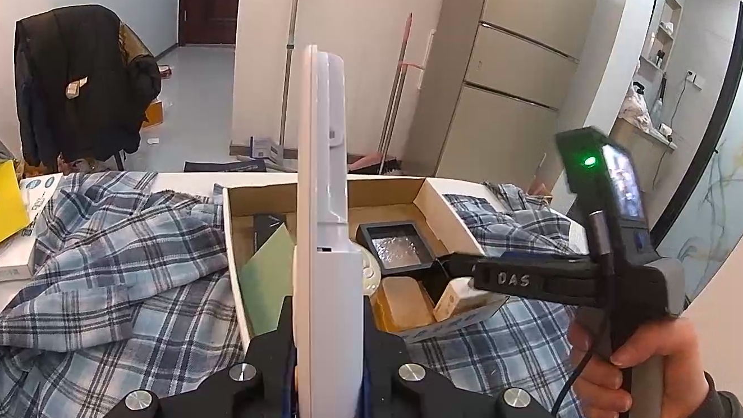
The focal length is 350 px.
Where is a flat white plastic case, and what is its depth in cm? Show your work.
Location: (326, 286)
Opposite edges: (294, 288), (363, 288)
Size in the image = 363 − 294 = 69 px
True size ≈ 1.6 cm
Distance from the camera = focal length × true size / size in the image = 350 × 1.6 / 69 = 8.1 cm
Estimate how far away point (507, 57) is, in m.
1.075
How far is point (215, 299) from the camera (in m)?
0.281
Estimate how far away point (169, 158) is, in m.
1.731
